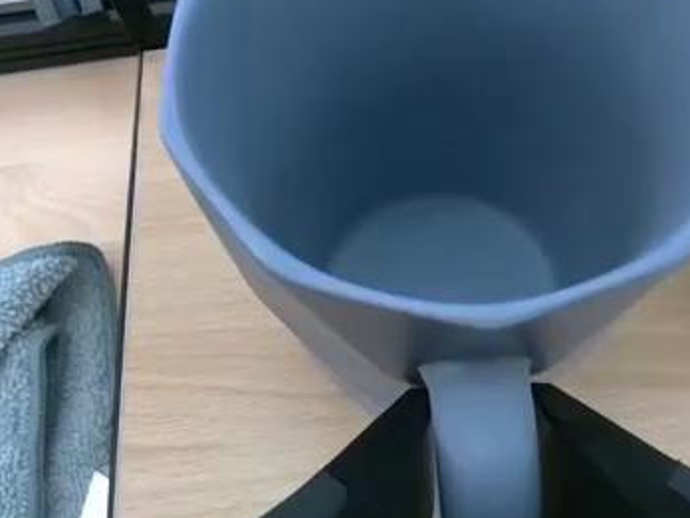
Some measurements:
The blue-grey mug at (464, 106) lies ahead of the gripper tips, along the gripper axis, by 5.6 centimeters.
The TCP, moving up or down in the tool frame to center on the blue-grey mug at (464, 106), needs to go 4.7 centimeters up.
